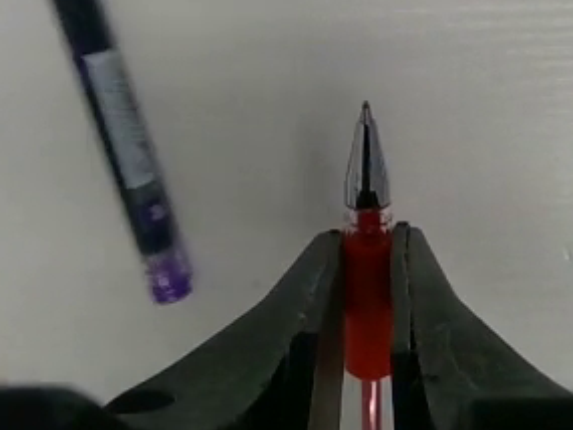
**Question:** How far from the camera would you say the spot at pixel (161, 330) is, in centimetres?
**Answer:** 19.9 cm

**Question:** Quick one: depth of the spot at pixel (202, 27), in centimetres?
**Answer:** 17.1 cm

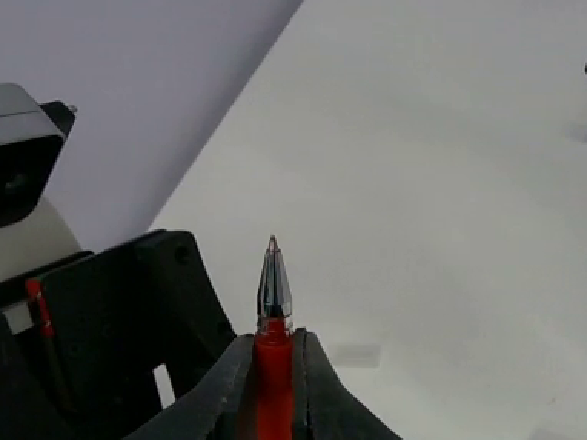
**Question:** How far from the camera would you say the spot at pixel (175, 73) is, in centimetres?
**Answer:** 66.7 cm

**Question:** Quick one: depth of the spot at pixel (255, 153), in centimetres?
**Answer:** 61.7 cm

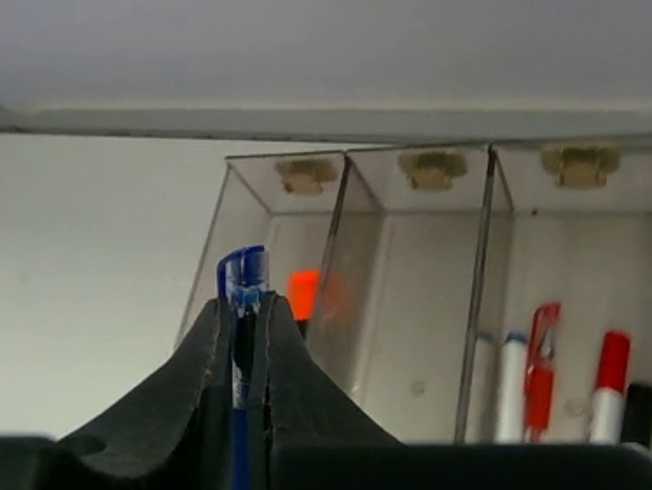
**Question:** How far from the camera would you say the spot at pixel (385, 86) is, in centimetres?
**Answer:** 47.2 cm

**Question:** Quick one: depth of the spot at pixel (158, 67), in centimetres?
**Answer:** 53.6 cm

